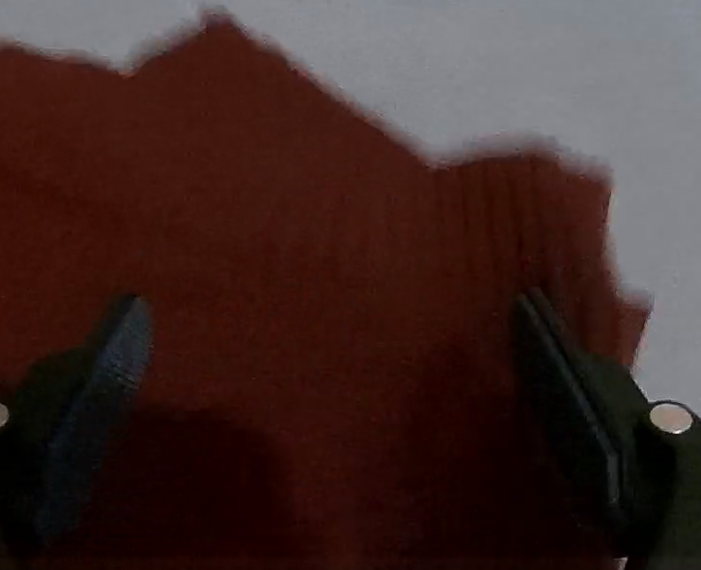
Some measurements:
Question: What's the 3D distance pixel (112, 371) to pixel (540, 367)?
Answer: 3.0 inches

Question: What's the 3D distance pixel (352, 265) to pixel (255, 144)?
Answer: 1.8 inches

Question: What's the 3D distance pixel (190, 541) to pixel (647, 301)?
Answer: 6.1 inches

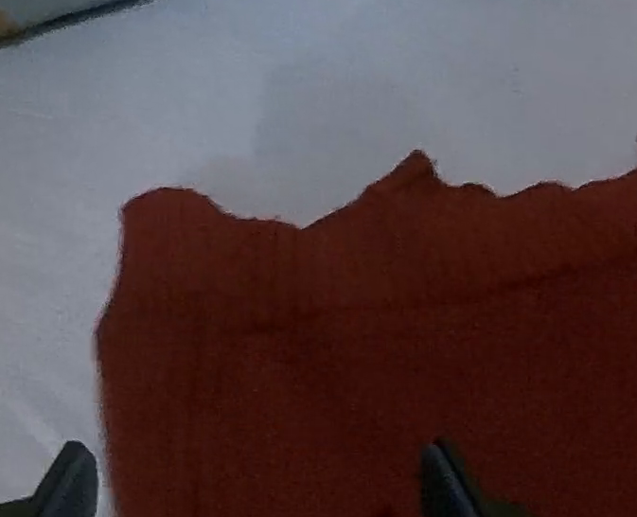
Question: What's the 3D distance pixel (282, 74) to pixel (149, 292)?
Answer: 7.4 inches

Question: What's the 3D distance pixel (472, 411) to pixel (595, 252)?
Answer: 3.2 inches

Question: What's the 3D distance pixel (162, 50) to pixel (173, 24)?
Answer: 1.5 inches

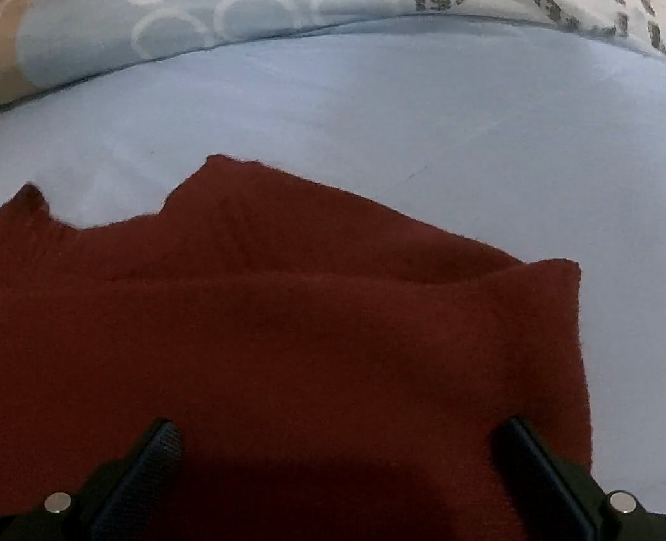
Question: What's the 3D distance pixel (437, 261) to pixel (447, 488)?
Answer: 3.2 inches

Question: What's the 3D distance pixel (211, 52) to pixel (132, 250)?
Answer: 11.5 inches

Question: What's the 3D distance pixel (588, 60) to pixel (585, 35)?
Answer: 2.2 inches

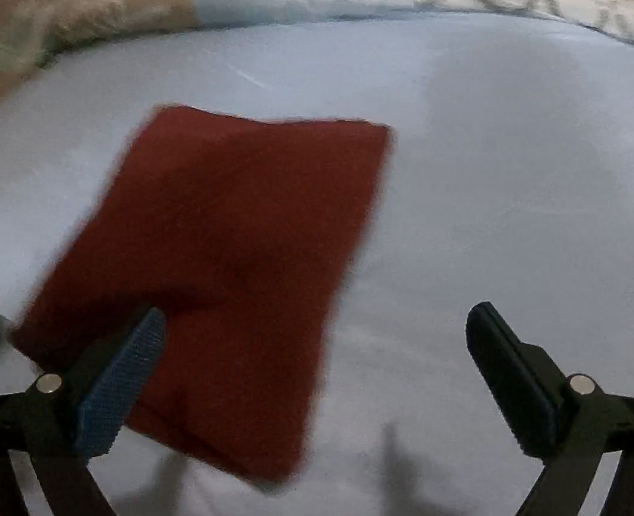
Question: What's the 3D distance pixel (322, 454) to pixel (151, 274)?
Answer: 5.5 inches

Question: What's the 3D distance pixel (191, 373) to pixel (364, 463)?
Answer: 4.1 inches

Question: What's the 3D distance pixel (200, 488) to pixel (108, 301)?
Answer: 4.7 inches

